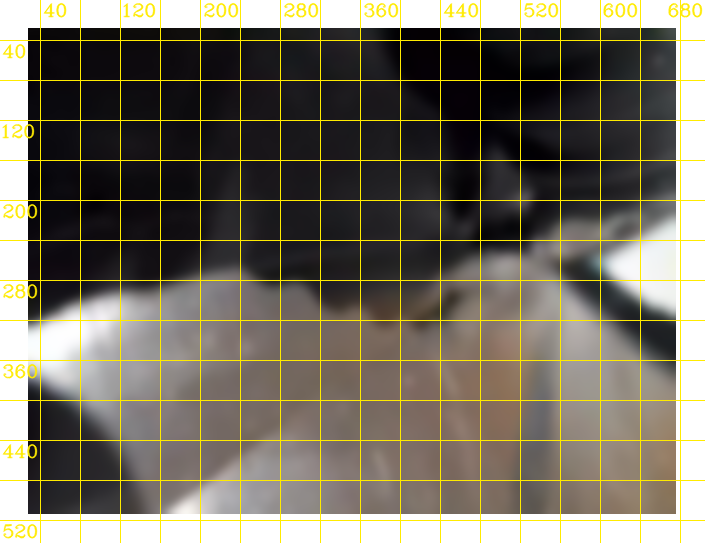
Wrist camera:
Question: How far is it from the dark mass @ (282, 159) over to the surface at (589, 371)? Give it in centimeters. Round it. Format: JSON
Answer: {"value_cm": 15}

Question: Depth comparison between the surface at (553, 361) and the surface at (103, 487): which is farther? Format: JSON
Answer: {"value": "surface at (553, 361)"}

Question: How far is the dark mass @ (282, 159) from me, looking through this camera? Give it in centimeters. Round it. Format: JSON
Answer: {"value_cm": 6}

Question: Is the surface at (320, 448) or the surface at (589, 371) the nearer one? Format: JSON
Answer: {"value": "surface at (320, 448)"}

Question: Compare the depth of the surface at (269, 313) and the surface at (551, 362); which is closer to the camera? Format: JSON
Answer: {"value": "surface at (269, 313)"}

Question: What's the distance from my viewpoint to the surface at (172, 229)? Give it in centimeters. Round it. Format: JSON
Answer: {"value_cm": 5}

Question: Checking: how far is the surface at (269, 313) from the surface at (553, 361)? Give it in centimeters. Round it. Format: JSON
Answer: {"value_cm": 12}

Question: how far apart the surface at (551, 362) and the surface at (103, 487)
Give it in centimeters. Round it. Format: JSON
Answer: {"value_cm": 14}

